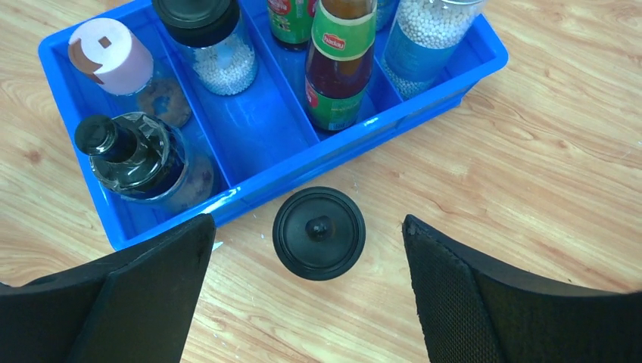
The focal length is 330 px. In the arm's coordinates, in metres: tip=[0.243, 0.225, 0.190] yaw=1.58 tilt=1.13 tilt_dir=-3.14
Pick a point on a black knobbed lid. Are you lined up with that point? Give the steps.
Black knobbed lid: pixel (319, 224)
Where the gripper would land if lowered vertically: (307, 230)
Error right in the image ≈ 0.007 m
Error up in the image ≈ 0.002 m
Image right, in the arm's axes = (cos(yaw), sin(yaw)) = (cos(1.58), sin(1.58)) = (-0.009, 1.000)
Image up, in the arm's axes = (-sin(yaw), cos(yaw)) = (-1.000, -0.009)
Move = error right × image right + error up × image up = 0.007 × (-0.009, 1.000) + 0.002 × (-1.000, -0.009) = (-0.002, 0.007) m
New position = tip + move = (0.243, 0.225) + (-0.002, 0.007) = (0.241, 0.232) m
Distance to move = √((-0.002)² + 0.007²) = 0.007 m
Lined up (within 0.02 m)? 0.007 < 0.02, so yes
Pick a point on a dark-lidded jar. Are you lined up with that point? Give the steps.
Dark-lidded jar: pixel (204, 23)
Where the gripper would land if lowered vertically: (307, 230)
Error right in the image ≈ -0.079 m
Error up in the image ≈ 0.155 m
Image right, in the arm's axes = (cos(yaw), sin(yaw)) = (cos(1.58), sin(1.58)) = (-0.009, 1.000)
Image up, in the arm's axes = (-sin(yaw), cos(yaw)) = (-1.000, -0.009)
Move = error right × image right + error up × image up = -0.079 × (-0.009, 1.000) + 0.155 × (-1.000, -0.009) = (-0.154, -0.080) m
New position = tip + move = (0.243, 0.225) + (-0.154, -0.080) = (0.089, 0.145) m
Distance to move = √((-0.154)² + (-0.080)²) = 0.174 m
Lined up (within 0.02 m)? 0.174 ≥ 0.02, so no
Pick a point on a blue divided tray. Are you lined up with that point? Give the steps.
Blue divided tray: pixel (270, 153)
Where the gripper would land if lowered vertically: (307, 230)
Error right in the image ≈ -0.041 m
Error up in the image ≈ 0.092 m
Image right, in the arm's axes = (cos(yaw), sin(yaw)) = (cos(1.58), sin(1.58)) = (-0.009, 1.000)
Image up, in the arm's axes = (-sin(yaw), cos(yaw)) = (-1.000, -0.009)
Move = error right × image right + error up × image up = -0.041 × (-0.009, 1.000) + 0.092 × (-1.000, -0.009) = (-0.092, -0.042) m
New position = tip + move = (0.243, 0.225) + (-0.092, -0.042) = (0.151, 0.183) m
Distance to move = √((-0.092)² + (-0.042)²) = 0.101 m
Lined up (within 0.02 m)? 0.101 ≥ 0.02, so no
